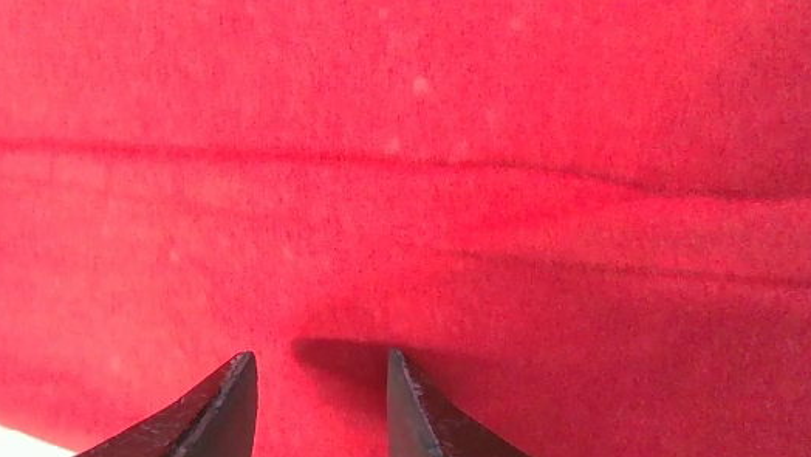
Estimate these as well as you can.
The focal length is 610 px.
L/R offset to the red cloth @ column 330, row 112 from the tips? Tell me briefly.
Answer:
From here, 2 mm to the right.
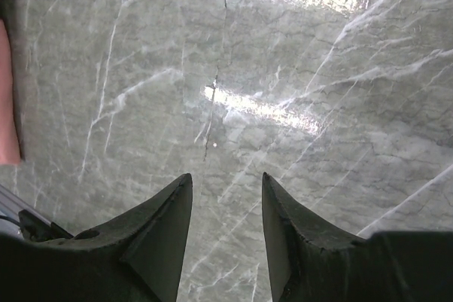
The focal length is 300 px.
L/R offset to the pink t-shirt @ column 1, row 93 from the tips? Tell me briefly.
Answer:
From here, 320 mm to the left.
